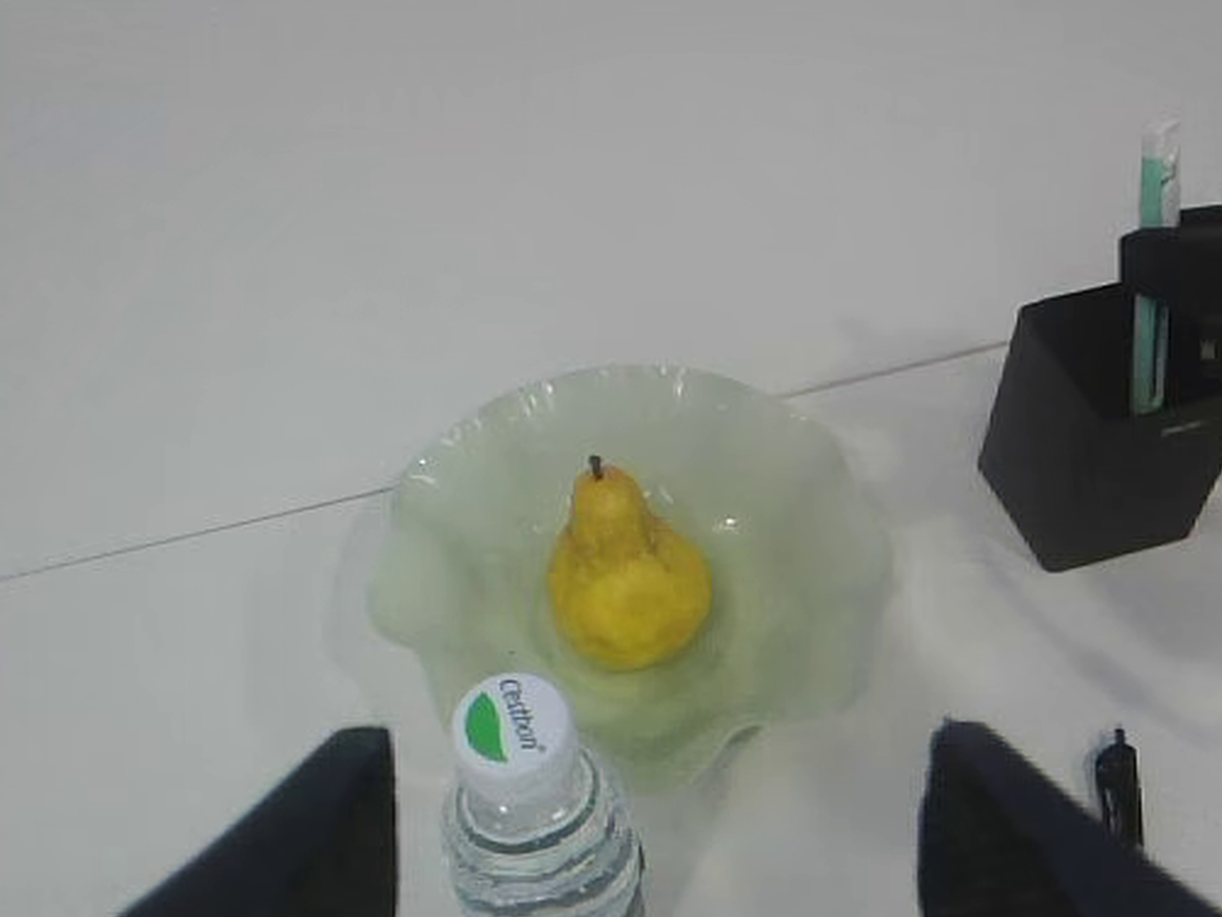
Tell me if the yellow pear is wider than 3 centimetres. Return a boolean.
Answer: True
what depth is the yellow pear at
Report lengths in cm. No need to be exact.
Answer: About 49 centimetres.
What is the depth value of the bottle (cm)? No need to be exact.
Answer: About 33 centimetres.
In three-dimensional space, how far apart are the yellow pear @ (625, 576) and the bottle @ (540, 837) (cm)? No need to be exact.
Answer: About 17 centimetres.
